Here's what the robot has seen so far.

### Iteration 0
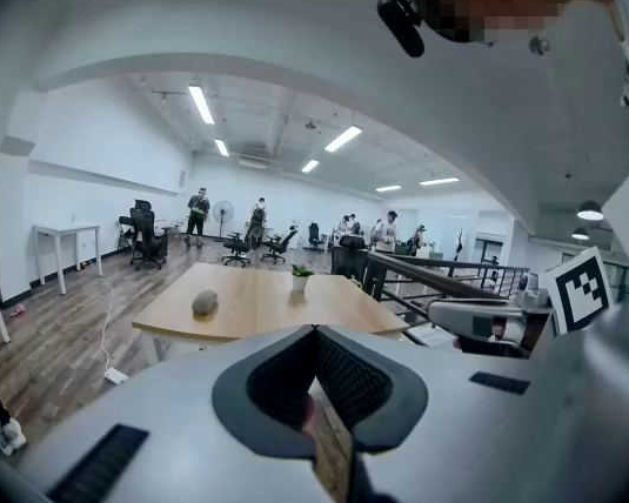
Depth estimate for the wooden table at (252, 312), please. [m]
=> 0.74
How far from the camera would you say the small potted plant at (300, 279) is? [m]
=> 1.03
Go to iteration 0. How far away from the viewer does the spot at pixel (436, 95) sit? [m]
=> 0.95
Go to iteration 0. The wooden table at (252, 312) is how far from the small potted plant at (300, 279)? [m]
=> 0.36

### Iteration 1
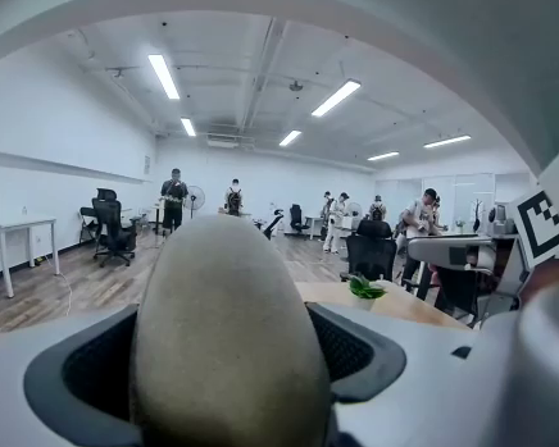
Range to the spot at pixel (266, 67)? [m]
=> 2.69
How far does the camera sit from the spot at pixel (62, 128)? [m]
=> 1.39
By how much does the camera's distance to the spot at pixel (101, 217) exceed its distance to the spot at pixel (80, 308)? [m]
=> 0.77
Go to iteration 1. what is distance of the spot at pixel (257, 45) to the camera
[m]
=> 2.16
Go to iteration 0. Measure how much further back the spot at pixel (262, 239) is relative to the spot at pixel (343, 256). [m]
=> 3.56
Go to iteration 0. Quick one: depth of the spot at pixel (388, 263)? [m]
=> 1.19
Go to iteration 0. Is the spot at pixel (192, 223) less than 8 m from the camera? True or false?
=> true
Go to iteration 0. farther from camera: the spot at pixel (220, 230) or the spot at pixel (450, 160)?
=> spot at pixel (220, 230)
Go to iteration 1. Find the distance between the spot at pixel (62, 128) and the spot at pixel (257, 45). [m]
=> 3.12
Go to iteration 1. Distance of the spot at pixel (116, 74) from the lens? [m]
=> 1.67
